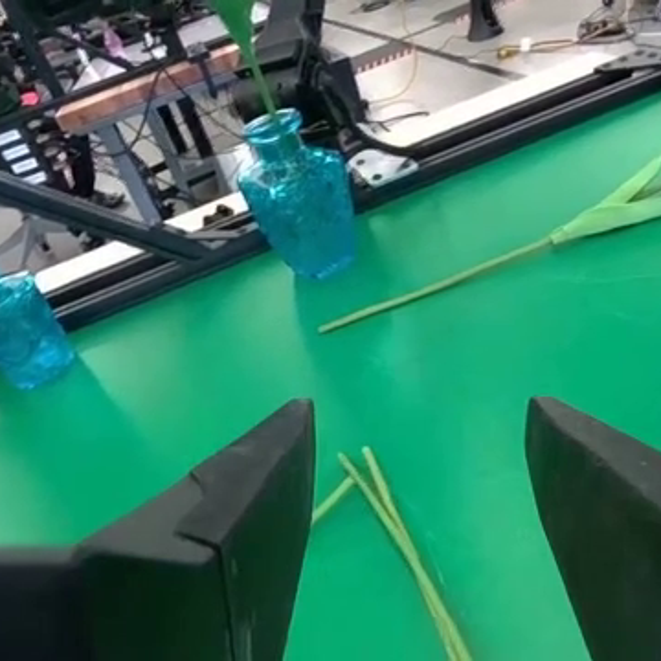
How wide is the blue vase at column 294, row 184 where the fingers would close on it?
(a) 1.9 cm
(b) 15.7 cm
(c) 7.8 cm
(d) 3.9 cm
c
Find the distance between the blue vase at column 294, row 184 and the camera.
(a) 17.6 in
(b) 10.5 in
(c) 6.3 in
a
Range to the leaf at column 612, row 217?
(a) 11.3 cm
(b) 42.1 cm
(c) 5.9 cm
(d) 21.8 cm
b
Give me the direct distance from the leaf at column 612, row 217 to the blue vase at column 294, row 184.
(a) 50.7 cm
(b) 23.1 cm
b
